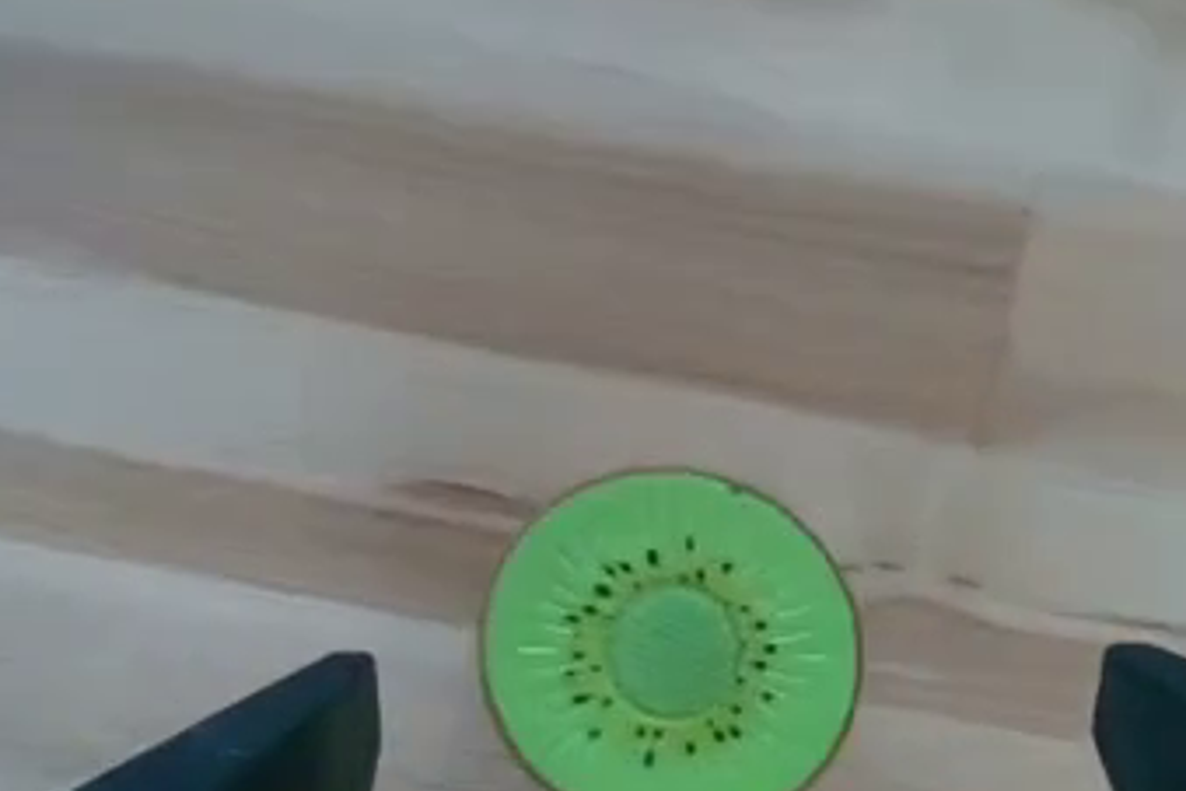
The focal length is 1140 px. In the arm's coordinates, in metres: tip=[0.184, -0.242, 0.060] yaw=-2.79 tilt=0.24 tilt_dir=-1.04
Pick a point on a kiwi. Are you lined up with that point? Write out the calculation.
Kiwi: at (673, 649)
Going straight down, the gripper lands at: (745, 598)
Error right in the picture: about -0.009 m
Error up in the picture: about -0.006 m
Picture right, in the arm's axes = (cos(yaw), sin(yaw)) = (cos(-2.79), sin(-2.79)) = (-0.939, -0.344)
Picture up, in the arm's axes = (-sin(yaw), cos(yaw)) = (0.344, -0.939)
Move = error right * picture right + error up * picture up = -0.009 * (-0.939, -0.344) + (-0.006) * (0.344, -0.939) = (0.006, 0.009) m
New position = tip + move = (0.184, -0.242) + (0.006, 0.009) = (0.190, -0.233) m
Length of the move = sqrt(0.006^2 + 0.009^2) = 0.011 m
Lined up (within 0.02 m)? 0.011 < 0.02, so yes
